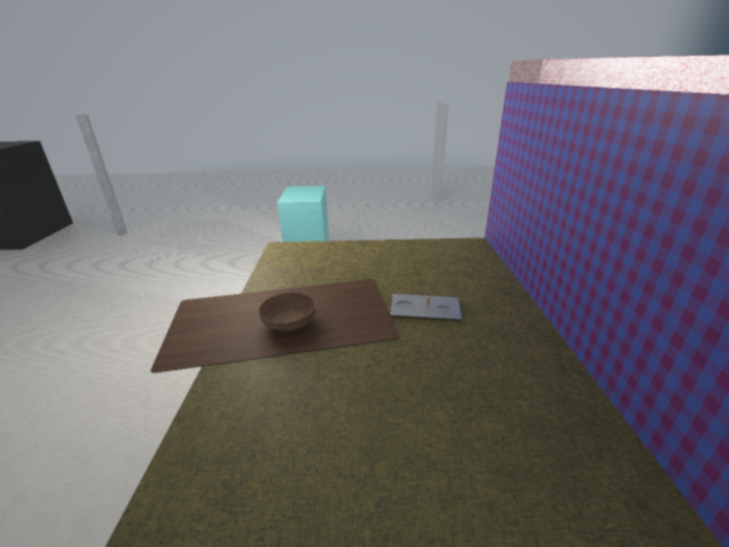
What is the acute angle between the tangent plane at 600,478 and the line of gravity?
Roughly 90°
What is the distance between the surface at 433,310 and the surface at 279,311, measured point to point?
Roughly 42.5 centimetres
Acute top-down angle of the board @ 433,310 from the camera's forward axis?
Roughly 82°
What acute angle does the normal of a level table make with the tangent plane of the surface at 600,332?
Roughly 0°
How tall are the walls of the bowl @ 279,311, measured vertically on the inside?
Roughly 4.3 centimetres
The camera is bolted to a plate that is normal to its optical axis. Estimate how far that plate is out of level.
Roughly 62°
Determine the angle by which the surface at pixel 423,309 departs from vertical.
Roughly 89°
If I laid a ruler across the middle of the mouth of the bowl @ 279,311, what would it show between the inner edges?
Roughly 14.6 centimetres
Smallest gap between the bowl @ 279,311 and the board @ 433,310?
Roughly 20.2 centimetres
